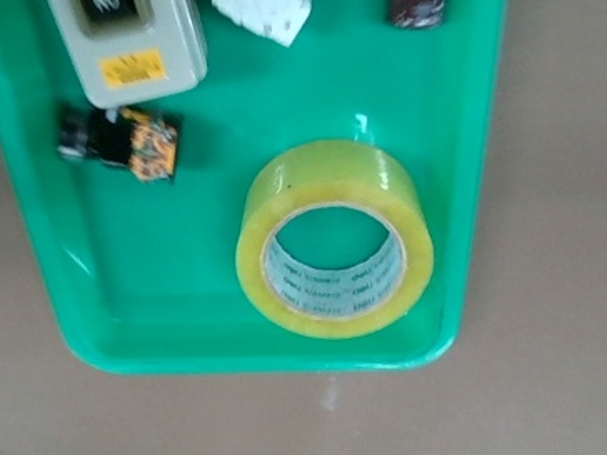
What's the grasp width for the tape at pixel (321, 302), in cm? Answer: 10.4cm
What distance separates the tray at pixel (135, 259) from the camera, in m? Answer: 0.434m
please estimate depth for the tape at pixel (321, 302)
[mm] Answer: 402mm
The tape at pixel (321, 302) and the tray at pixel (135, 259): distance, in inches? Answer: 5.0in
